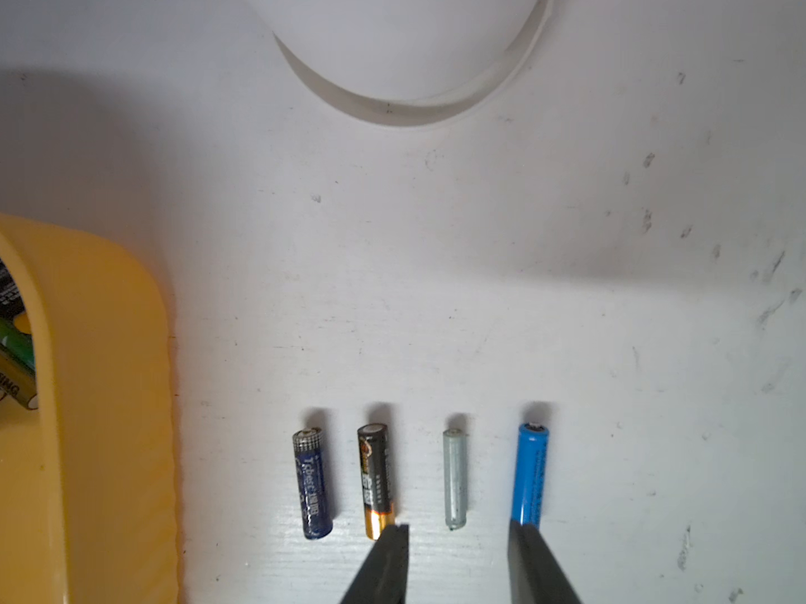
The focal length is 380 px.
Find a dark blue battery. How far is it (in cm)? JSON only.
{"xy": [317, 523], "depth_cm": 17.8}
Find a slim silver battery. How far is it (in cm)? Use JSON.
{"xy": [455, 442], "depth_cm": 17.6}
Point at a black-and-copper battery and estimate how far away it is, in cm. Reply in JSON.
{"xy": [373, 440], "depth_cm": 17.2}
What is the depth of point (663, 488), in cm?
18.1
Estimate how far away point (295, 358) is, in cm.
18.3
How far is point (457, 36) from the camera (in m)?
0.12
